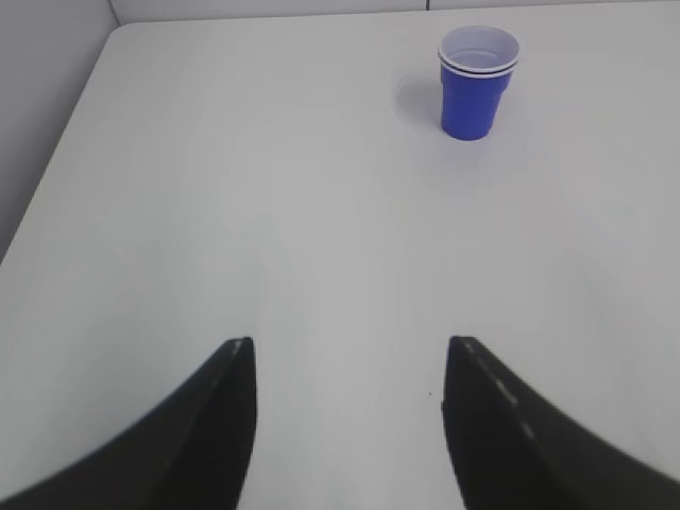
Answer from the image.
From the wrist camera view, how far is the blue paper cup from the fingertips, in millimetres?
448 mm
